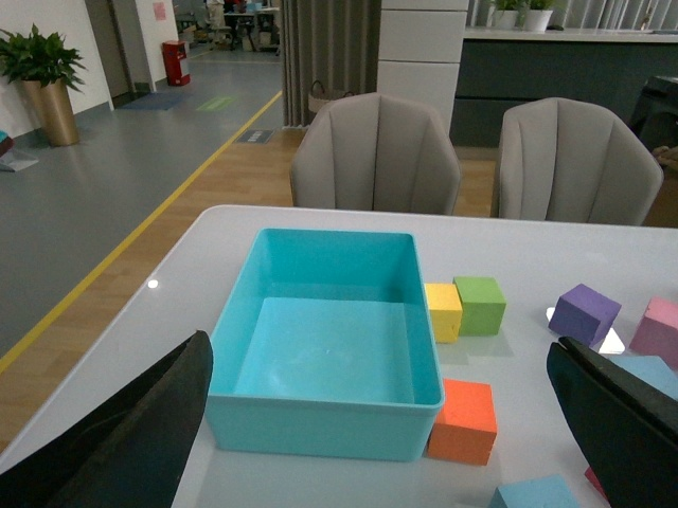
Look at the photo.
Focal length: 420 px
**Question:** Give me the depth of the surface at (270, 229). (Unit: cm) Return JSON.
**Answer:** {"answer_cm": 64.6}

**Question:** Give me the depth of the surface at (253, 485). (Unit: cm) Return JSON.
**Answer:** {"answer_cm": 41.9}

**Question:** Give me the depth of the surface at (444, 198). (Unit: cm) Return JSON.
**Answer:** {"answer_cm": 100.1}

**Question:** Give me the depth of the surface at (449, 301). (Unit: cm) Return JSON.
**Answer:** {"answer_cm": 56.7}

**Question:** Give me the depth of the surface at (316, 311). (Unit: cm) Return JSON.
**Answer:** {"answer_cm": 63.8}

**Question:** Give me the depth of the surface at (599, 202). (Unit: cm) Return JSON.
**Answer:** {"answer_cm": 103.8}

